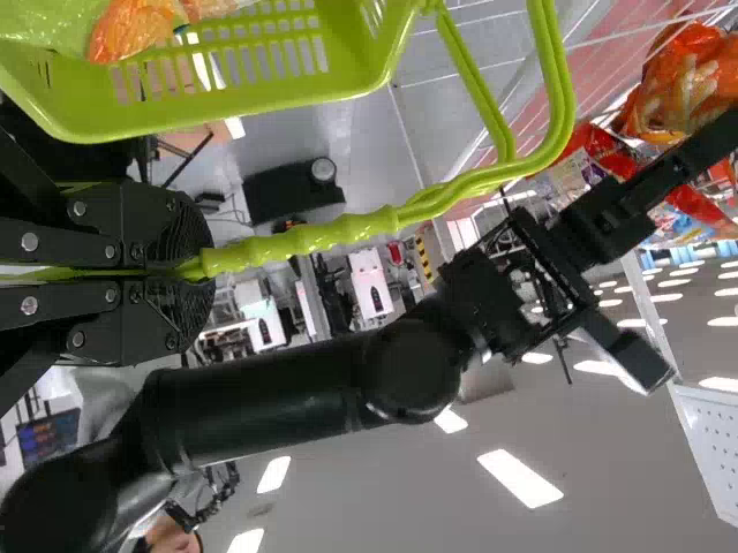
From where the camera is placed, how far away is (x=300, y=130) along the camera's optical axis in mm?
2301

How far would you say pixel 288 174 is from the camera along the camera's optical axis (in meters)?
2.66

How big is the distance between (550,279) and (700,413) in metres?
0.41

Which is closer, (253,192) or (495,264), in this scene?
(495,264)

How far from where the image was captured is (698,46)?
0.34 meters

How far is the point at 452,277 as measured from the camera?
0.37 m

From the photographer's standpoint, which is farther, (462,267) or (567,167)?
(567,167)

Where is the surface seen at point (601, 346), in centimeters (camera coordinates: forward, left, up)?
(35.2, -18.2, -5.8)

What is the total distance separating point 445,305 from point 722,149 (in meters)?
0.23

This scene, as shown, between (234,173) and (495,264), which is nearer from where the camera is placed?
(495,264)

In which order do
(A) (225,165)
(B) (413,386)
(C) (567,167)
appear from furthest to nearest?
(A) (225,165)
(C) (567,167)
(B) (413,386)

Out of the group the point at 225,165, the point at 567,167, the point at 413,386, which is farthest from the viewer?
the point at 225,165

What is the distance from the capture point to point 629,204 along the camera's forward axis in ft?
1.08

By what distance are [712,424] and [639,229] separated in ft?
1.35

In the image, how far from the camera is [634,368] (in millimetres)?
340

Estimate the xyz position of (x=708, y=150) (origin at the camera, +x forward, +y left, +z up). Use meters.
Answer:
(0.328, -0.249, 0.089)

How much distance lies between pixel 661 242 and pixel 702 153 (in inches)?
8.42

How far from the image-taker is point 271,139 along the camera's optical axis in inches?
90.64

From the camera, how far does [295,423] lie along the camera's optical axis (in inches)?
12.85

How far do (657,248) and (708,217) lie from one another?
0.07 metres

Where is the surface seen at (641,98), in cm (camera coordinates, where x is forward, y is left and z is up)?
(38.3, -23.4, 14.9)

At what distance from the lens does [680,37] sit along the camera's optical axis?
34.0cm

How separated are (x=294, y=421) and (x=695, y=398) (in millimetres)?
551
